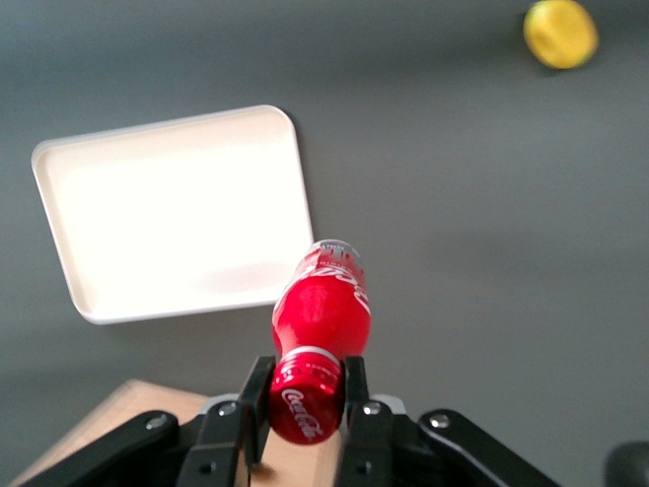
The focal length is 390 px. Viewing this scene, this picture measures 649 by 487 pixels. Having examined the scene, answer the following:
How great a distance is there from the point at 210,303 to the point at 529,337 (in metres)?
0.463

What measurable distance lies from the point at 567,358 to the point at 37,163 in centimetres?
80.2

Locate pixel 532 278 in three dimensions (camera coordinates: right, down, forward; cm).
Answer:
(28.1, 4.7, 53.6)

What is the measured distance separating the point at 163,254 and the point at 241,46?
30.2 cm

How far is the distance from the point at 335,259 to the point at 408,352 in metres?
0.390

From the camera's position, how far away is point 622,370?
55.6 cm

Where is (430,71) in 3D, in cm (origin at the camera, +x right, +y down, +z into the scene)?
(12.7, -21.7, 48.8)

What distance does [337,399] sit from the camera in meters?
0.130

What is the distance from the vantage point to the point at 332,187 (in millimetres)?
526

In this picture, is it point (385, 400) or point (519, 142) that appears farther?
point (519, 142)

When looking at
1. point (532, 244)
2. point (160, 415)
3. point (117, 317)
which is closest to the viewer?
point (160, 415)

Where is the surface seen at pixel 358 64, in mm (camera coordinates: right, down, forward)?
(37, -227, 491)

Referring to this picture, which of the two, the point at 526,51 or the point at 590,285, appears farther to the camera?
the point at 590,285

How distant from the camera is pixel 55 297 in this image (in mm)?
586

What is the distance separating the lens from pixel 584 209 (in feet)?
1.680

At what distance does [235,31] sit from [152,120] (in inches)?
6.27

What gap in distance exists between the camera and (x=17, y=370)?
2.029 feet

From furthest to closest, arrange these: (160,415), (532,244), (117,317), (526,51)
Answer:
1. (117,317)
2. (532,244)
3. (526,51)
4. (160,415)

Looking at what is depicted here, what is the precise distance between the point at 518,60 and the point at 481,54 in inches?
1.84

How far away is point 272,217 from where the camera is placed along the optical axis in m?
0.537

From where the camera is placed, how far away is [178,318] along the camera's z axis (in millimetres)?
580

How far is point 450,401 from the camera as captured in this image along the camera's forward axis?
583 millimetres

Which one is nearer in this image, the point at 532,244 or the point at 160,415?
the point at 160,415
